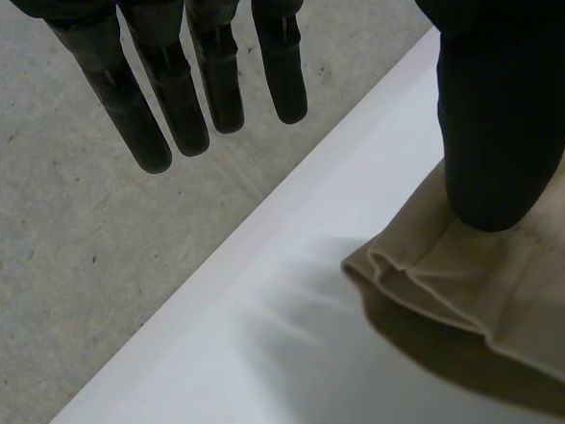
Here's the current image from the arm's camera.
Camera distance of the mottled concrete floor at 66,266, in metres? Use a full sentence.
In this image, the depth of the mottled concrete floor at 66,266 is roughly 0.440 meters.
Point 273,219 is how far from the camera, in metres? Use a full sentence.
The depth of point 273,219 is 0.439 meters.
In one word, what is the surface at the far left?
Floor
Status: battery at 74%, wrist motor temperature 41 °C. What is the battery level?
74%
Does point 407,33 lie beyond 0.5 meters of the camera? Yes or no?
yes
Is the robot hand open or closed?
Open, fingers extended
Tell me the distance between point 62,115 and the mottled concrete floor at 66,266. Report lengths in metres. Use a full sentence.
The Euclidean distance from point 62,115 to the mottled concrete floor at 66,266 measures 0.180 meters.
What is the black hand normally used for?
Gripping and handling objects
